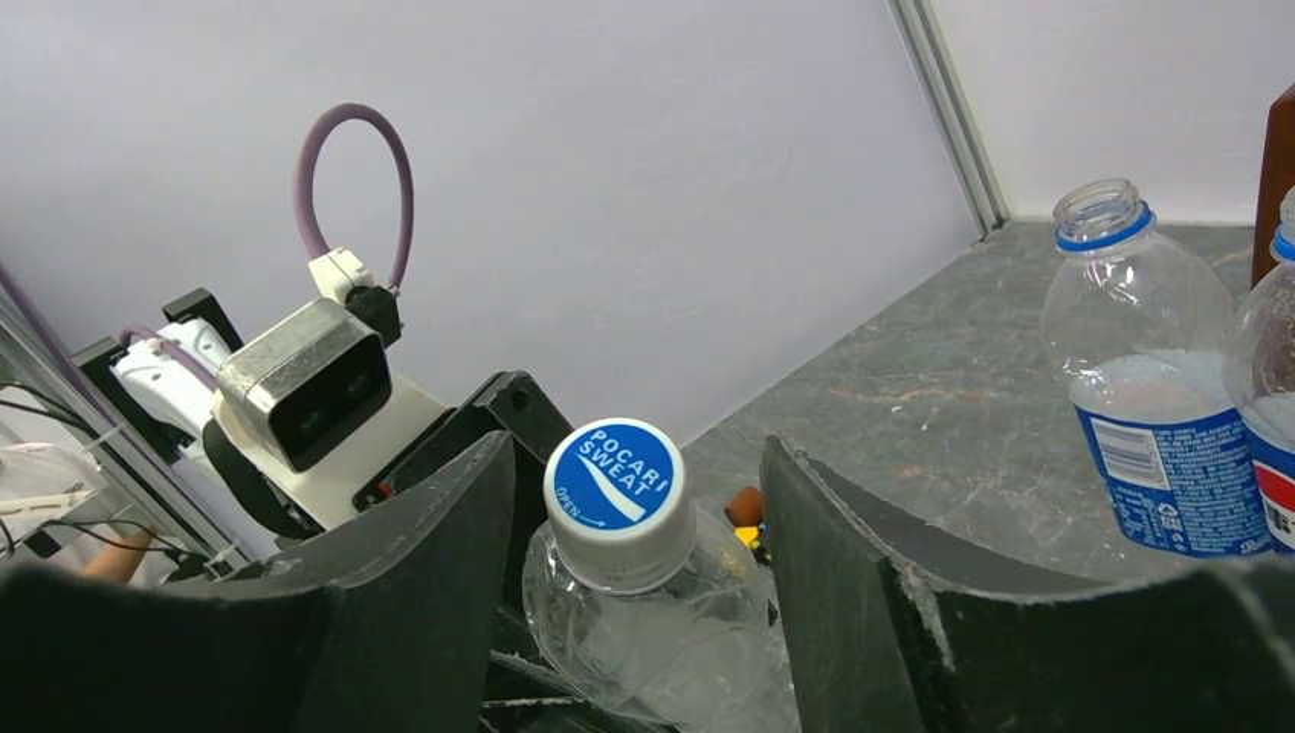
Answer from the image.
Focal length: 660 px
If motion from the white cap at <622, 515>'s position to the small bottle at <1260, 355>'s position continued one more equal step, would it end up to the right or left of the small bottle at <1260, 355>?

right

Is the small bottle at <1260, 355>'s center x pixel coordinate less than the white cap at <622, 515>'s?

no

